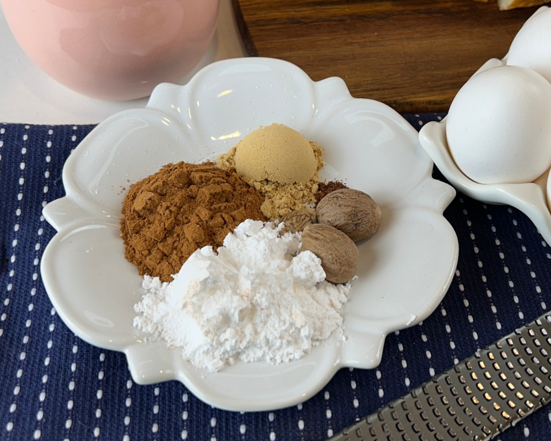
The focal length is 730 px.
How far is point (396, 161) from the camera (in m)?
0.320
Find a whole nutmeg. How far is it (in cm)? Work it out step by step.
Pixel: (350, 213)
Endpoints: (318, 203), (380, 223)
Apparent size = sqrt((380 - 318)^2 + (223 - 203)^2) = 65 px
Physical size ≈ 2.6 cm
Distance = focal length * physical size / apparent size = 730 * 2.6 / 65 = 29.2 cm
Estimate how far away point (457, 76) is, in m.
0.372
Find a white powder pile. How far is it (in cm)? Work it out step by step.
Pixel: (244, 301)
Endpoints: (134, 319), (349, 284)
Apparent size = sqrt((349 - 134)^2 + (319 - 284)^2) = 218 px
Physical size ≈ 8.1 cm
Distance = focal length * physical size / apparent size = 730 * 8.1 / 218 = 27.1 cm
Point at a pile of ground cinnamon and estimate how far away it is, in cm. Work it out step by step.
Pixel: (183, 215)
Endpoints: (125, 243), (246, 183)
Apparent size = sqrt((246 - 125)^2 + (243 - 183)^2) = 135 px
Physical size ≈ 5.5 cm
Distance = focal length * physical size / apparent size = 730 * 5.5 / 135 = 29.7 cm
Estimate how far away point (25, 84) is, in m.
0.369
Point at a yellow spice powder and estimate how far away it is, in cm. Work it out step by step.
Pixel: (282, 191)
Endpoints: (219, 166), (313, 195)
Apparent size = sqrt((313 - 219)^2 + (195 - 166)^2) = 98 px
Physical size ≈ 4.3 cm
Distance = focal length * physical size / apparent size = 730 * 4.3 / 98 = 32.0 cm
